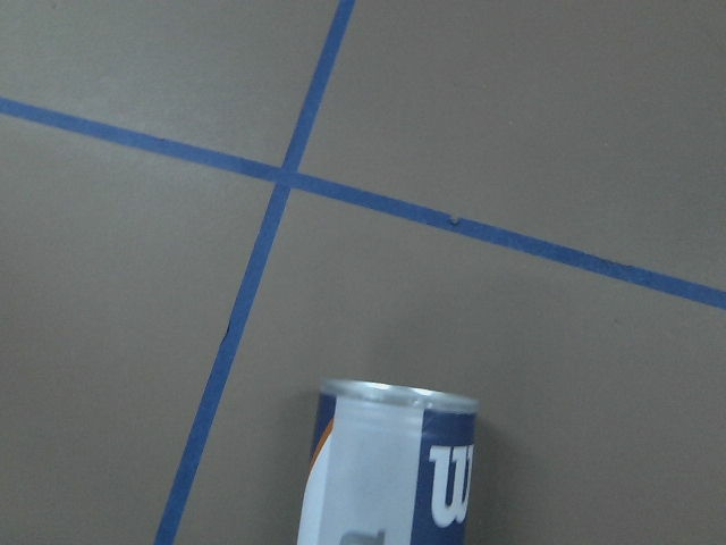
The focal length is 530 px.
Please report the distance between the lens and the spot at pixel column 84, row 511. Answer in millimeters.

About 282 millimeters

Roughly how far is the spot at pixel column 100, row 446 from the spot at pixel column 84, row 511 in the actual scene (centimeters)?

About 3.4 centimeters

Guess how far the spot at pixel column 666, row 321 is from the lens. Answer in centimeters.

About 29.3 centimeters

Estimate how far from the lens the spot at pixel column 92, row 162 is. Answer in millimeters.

About 321 millimeters

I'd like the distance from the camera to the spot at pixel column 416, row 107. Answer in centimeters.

About 32.3 centimeters

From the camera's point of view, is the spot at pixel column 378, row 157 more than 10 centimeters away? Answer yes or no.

Yes

